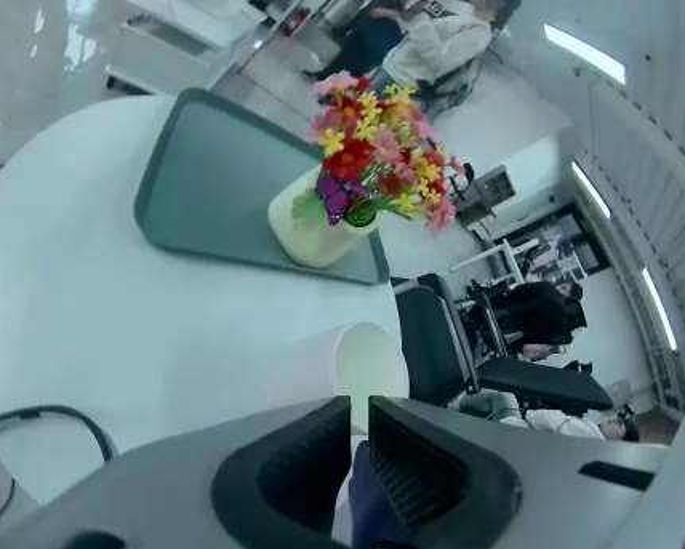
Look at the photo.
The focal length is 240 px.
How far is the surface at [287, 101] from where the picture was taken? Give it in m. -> 1.763
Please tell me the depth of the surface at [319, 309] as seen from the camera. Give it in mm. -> 276
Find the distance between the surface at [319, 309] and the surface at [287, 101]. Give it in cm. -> 214.5
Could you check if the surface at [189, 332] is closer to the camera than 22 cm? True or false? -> true
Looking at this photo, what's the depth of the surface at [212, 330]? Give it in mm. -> 184
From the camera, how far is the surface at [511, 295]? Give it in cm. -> 181.0
